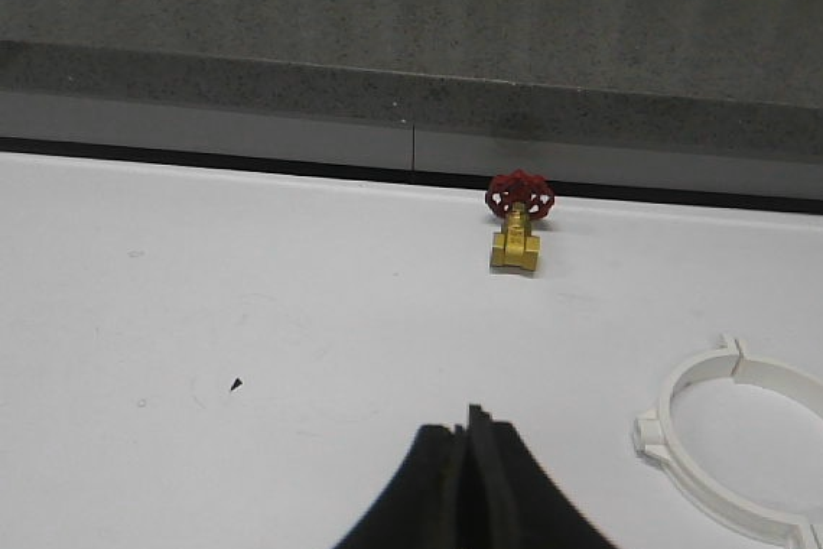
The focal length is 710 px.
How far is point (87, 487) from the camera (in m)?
0.37
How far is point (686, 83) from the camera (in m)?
0.54
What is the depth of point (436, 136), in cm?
56.2
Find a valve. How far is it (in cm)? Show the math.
Position in the image: (517, 195)
Opposite edges: (502, 264), (526, 173)
Span in the image = √((526 − 502)² + (264 − 173)²) = 94 px
Actual span ≈ 7.1 cm
Distance = focal length × actual span ÷ span in the image = 710 × 7.1 ÷ 94 = 53.6 cm
